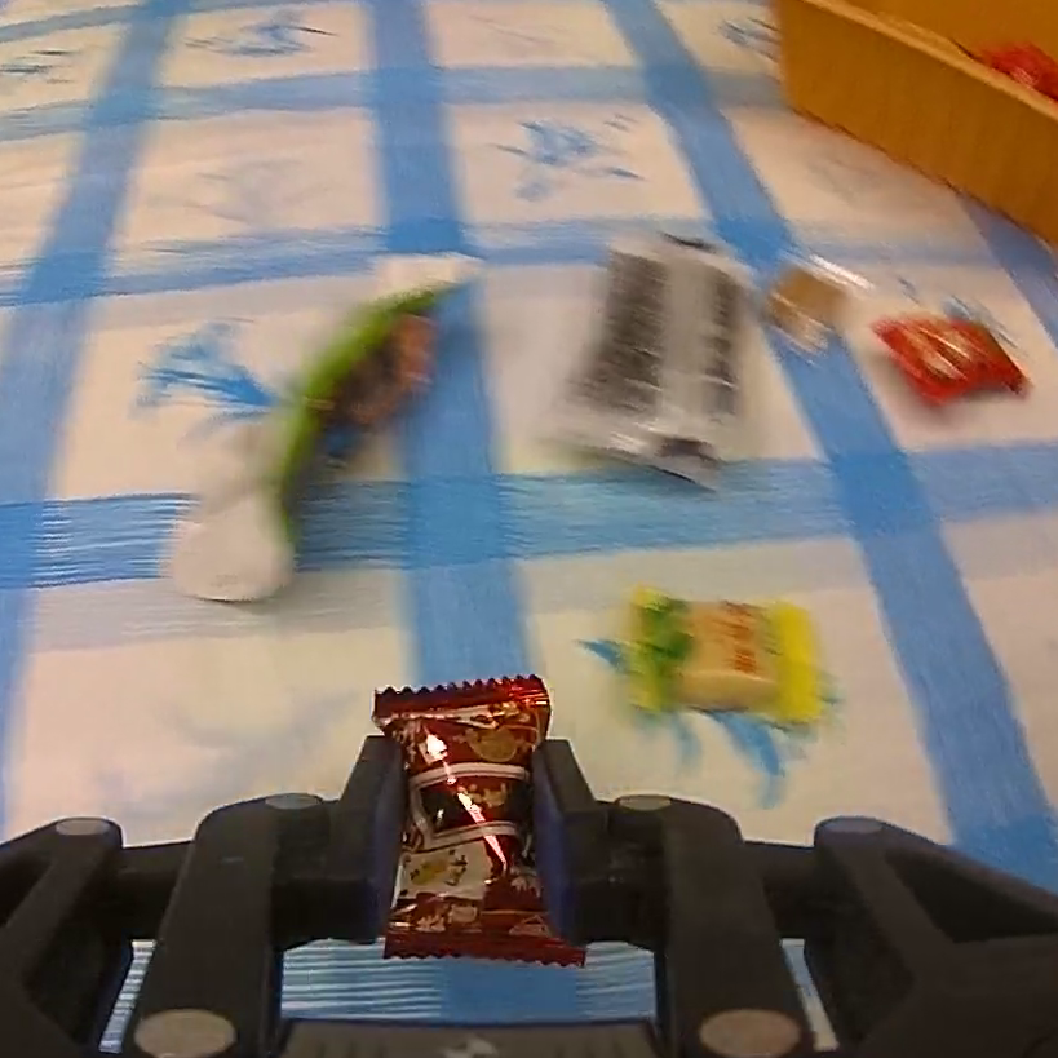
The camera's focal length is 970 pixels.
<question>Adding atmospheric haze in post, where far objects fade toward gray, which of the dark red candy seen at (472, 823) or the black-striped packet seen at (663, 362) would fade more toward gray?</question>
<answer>The black-striped packet.</answer>
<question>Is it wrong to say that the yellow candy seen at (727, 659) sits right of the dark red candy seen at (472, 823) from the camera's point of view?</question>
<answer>No.</answer>
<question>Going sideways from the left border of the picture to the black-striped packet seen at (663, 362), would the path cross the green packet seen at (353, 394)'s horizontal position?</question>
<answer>Yes.</answer>
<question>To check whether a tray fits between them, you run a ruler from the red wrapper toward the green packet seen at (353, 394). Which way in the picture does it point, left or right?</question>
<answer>Left.</answer>
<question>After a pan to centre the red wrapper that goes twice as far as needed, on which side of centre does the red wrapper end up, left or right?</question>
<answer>Left.</answer>
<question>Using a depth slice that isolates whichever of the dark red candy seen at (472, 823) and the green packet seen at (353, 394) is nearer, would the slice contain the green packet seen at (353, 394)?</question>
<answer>No.</answer>
